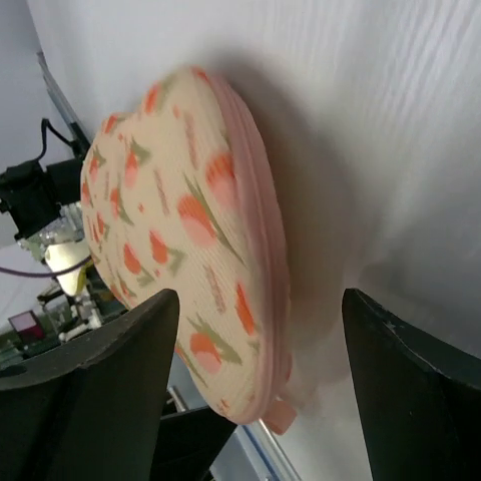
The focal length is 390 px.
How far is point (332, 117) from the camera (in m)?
0.132
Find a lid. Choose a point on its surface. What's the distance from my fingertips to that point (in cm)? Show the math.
Where the fingertips would meet: pixel (259, 297), depth: about 14.9 cm
Lid: pixel (164, 210), depth: about 18.8 cm
Ahead = object depth - fingertip depth = 18.8 - 14.9 = 3.9 cm
Right of the fingertips: about -4.6 cm
Down from the fingertips: about -3.6 cm
Straight-line distance = sqrt(ahead^2 + right^2 + down^2) = sqrt(3.9^2 + (-4.6)^2 + (-3.6)^2) = 7.0 cm
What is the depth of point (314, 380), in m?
0.228
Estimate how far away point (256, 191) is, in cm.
14.2
